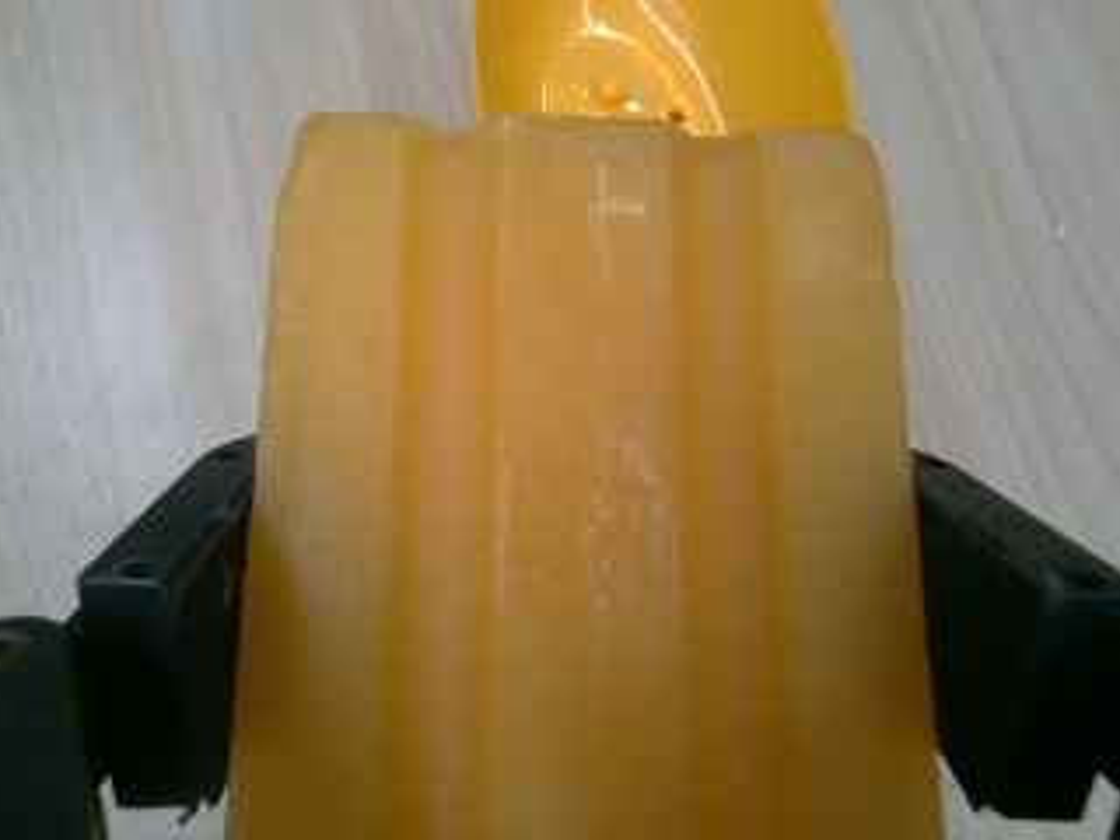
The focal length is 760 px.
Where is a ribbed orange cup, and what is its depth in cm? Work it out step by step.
Position in the image: (589, 509)
Opposite edges: (257, 476), (911, 476)
Size in pixels = 911 − 257 = 654 px
Real size ≈ 6.8 cm
Depth = focal length × real size ÷ size in pixels = 760 × 6.8 ÷ 654 = 7.9 cm
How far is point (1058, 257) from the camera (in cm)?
21.2
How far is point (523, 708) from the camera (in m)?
0.071
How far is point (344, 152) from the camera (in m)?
0.083
